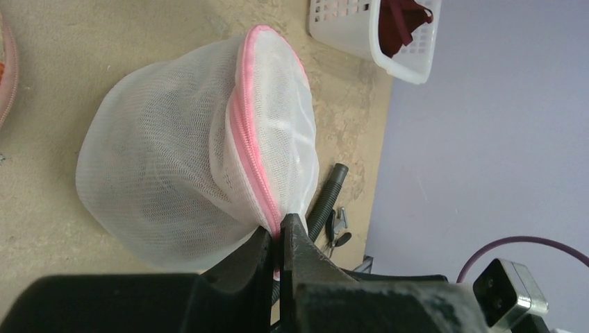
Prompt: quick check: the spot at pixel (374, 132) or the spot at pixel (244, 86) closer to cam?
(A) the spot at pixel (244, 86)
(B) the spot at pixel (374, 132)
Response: A

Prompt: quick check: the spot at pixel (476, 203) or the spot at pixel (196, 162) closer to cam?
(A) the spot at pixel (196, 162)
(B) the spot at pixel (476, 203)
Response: A

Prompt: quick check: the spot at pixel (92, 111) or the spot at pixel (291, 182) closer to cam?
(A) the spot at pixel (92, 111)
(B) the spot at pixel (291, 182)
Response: B

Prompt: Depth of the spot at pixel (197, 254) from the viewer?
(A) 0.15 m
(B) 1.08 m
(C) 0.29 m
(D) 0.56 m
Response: A

